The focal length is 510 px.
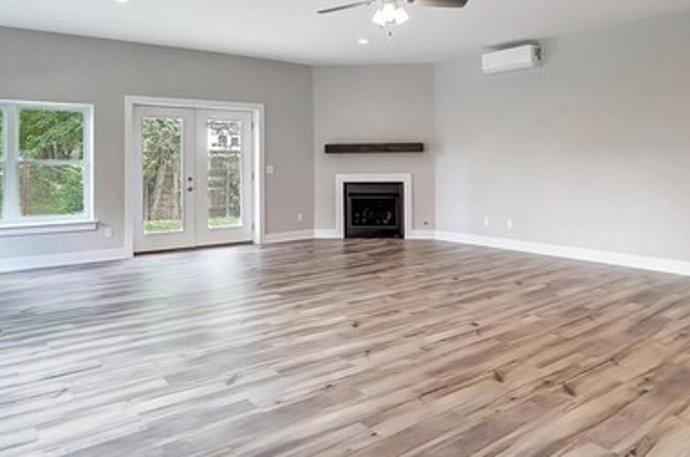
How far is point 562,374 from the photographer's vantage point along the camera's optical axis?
9.74 ft

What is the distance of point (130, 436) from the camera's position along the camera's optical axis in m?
2.39

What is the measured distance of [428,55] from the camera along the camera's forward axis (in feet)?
23.6

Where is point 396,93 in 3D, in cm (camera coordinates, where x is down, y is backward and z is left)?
(-218, -787, -82)

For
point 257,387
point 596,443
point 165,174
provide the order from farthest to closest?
point 165,174 > point 257,387 > point 596,443

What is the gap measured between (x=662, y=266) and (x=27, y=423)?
5869 mm

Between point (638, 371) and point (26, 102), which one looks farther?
point (26, 102)

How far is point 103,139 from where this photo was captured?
624cm

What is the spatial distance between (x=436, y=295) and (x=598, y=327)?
1.39 metres

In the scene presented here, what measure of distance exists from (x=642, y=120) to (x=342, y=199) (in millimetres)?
4304

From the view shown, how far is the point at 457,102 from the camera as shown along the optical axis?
7.52 meters

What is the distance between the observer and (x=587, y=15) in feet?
17.1

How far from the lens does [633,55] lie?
218 inches

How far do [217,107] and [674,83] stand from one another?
5680 mm

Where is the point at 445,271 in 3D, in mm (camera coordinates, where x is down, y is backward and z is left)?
(446, -5688, -1109)

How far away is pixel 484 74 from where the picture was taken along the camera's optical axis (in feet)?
23.3

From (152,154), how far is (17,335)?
3.55m

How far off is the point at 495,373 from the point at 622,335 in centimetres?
123

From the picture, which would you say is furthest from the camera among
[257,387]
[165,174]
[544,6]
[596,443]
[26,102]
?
[165,174]

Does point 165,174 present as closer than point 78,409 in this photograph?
No

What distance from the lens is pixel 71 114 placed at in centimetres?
617

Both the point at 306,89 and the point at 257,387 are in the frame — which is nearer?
the point at 257,387

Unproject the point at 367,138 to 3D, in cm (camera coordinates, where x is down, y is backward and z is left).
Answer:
(-148, -801, -36)
